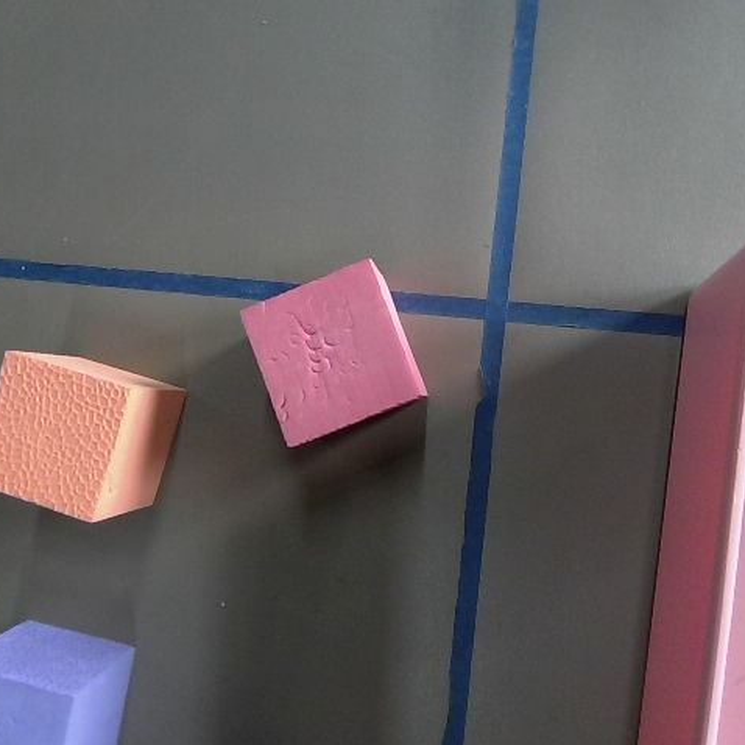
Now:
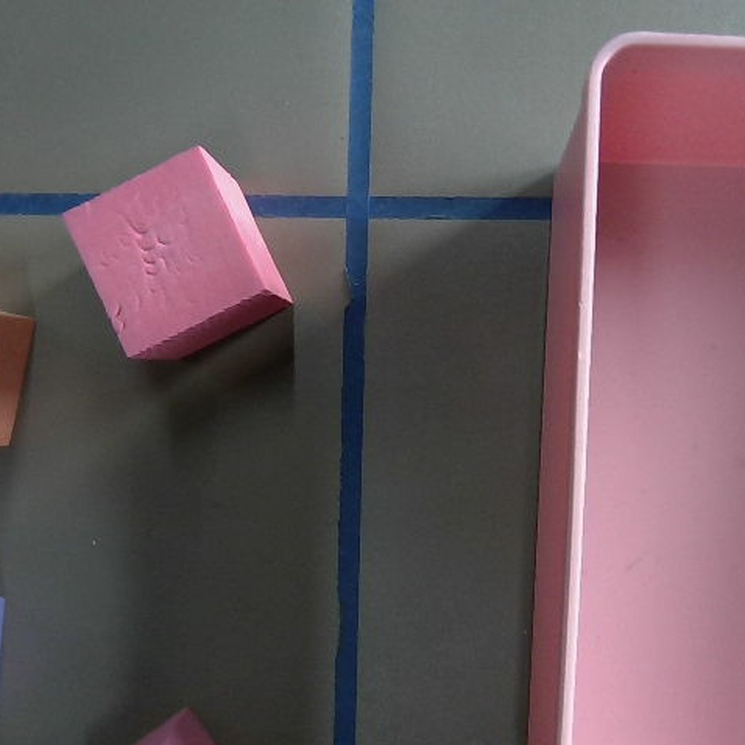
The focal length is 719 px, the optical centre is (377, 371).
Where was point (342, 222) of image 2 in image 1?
[480, 323]
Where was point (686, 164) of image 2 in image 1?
out of view
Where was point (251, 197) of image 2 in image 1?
[396, 293]
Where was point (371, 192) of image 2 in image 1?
[510, 297]
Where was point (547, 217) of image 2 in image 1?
[679, 334]
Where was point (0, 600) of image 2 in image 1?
[132, 650]
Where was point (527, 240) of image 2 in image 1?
[658, 355]
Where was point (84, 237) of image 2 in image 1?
[258, 333]
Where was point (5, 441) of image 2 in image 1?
[151, 502]
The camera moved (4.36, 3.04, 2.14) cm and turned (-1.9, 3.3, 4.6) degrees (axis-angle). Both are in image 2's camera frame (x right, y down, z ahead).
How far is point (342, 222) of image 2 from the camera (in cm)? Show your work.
Same point in image 1: (480, 323)
Lens distortion: small
Without the rotation = (480, 323) rotated by (1.9, -3.3, -4.6) degrees = (433, 293)
Disparity in x = 433 - 342 = 91 px
Pixels from centre = 433 - 377 = 56 px
Depth = (focal length × move right - pixels from centre × move ahead) / disparity = (719 × 4.36 - 56 × 2.14) / 91 = (3134.84 - 119.84) / 91 = 3015 / 91 = 33.1 cm
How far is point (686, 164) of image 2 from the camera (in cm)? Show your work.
Same point in image 1: out of view, so can't triangulate
Depth by eye ≈ 31.8 cm
